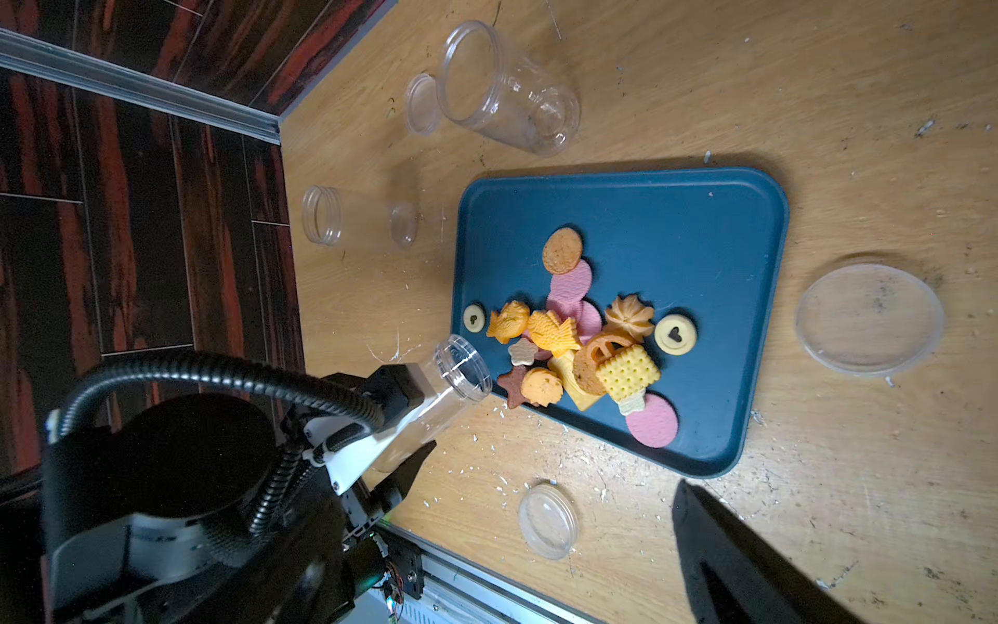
Input: Is the blue tray at 684,235 positioned less than 5 inches from the arm's fingertips? Return a boolean.
Output: False
